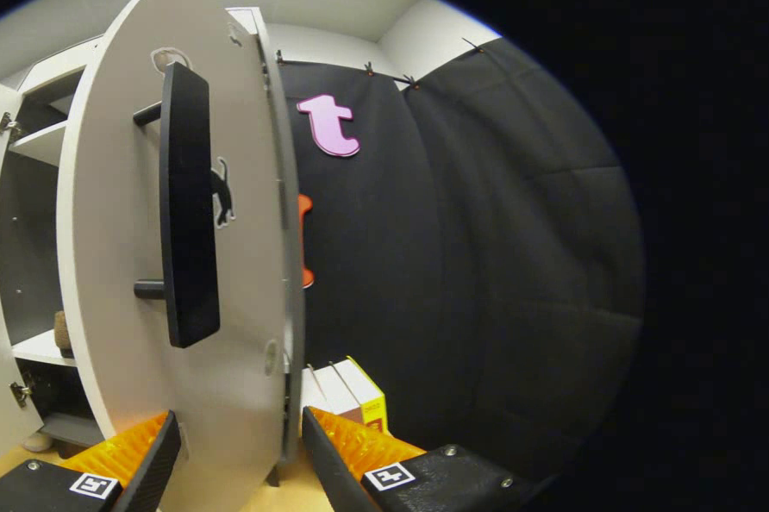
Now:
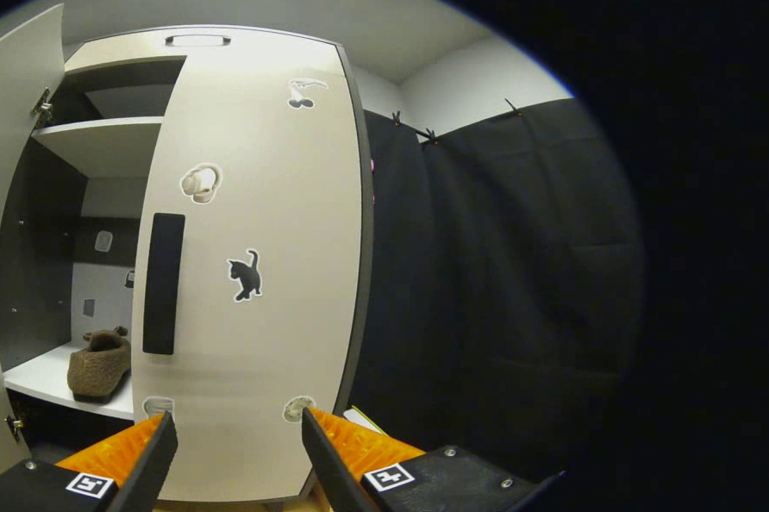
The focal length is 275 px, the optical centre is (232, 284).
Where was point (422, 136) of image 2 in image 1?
[401, 82]
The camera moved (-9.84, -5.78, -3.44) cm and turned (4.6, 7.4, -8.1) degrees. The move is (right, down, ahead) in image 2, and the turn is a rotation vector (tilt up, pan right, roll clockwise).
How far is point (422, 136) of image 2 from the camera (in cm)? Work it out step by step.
Same point in image 1: (401, 82)
Lens distortion: too large to triangulate
Estimated depth ≈ 80.3 cm
